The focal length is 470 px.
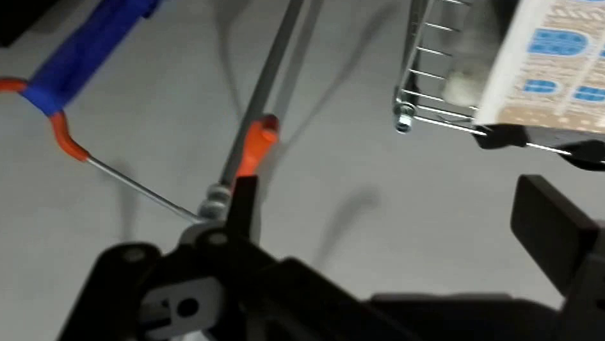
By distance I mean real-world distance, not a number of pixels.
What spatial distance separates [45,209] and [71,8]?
2.363 feet

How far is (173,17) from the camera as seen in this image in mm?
1289

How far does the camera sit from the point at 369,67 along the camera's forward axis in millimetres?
1104

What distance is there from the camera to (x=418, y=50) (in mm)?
504

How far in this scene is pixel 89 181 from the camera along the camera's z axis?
3.095ft

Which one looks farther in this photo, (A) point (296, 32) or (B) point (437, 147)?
(A) point (296, 32)

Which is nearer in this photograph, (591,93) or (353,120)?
(591,93)

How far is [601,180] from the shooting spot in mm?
881

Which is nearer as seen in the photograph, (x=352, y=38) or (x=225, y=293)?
(x=225, y=293)

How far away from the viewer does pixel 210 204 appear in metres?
0.695

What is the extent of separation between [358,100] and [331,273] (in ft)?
1.372

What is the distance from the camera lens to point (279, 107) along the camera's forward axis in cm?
103.8

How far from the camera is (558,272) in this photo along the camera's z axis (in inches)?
5.35

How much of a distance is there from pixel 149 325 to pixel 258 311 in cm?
3.0

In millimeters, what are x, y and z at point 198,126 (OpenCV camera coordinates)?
(-226, -96, 1022)

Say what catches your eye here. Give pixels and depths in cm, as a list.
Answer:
- orange hook [256, 147]: 43.8 cm

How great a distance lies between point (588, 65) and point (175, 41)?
3.413 ft

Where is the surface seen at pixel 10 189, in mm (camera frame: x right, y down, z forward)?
(-583, 37, 941)
